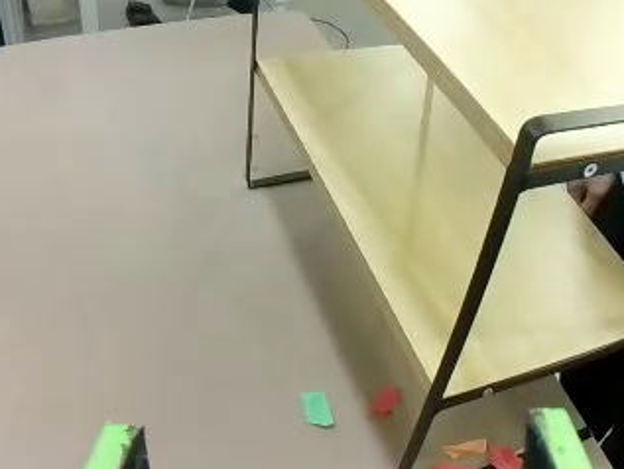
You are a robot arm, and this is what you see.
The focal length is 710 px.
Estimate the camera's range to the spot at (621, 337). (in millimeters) 464 mm
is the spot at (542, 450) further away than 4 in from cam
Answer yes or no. yes
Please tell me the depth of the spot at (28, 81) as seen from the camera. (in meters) 0.905 m
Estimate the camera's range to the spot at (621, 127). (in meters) 0.313 m
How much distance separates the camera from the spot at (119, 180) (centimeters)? 77.8 cm
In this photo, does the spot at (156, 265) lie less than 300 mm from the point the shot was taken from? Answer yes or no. no
